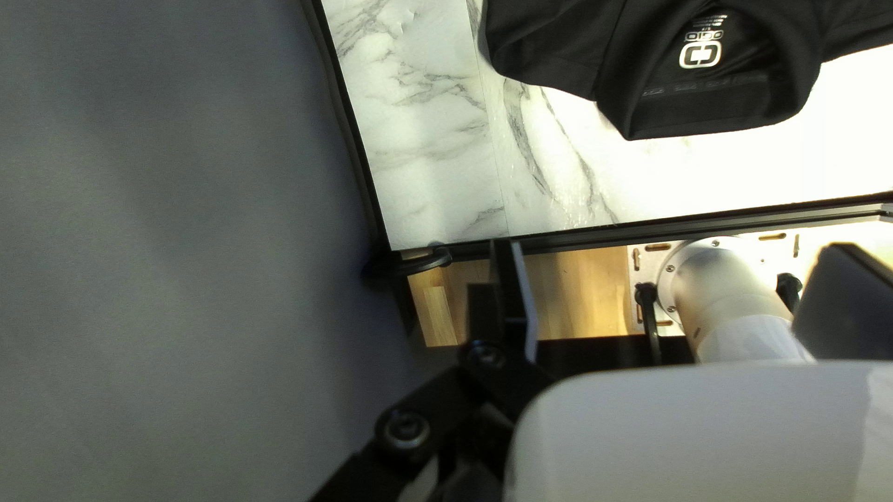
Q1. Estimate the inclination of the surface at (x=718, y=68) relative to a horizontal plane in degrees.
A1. 8

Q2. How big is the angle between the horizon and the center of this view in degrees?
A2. 61

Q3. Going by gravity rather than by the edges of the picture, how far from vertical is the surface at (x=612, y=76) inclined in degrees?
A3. 57

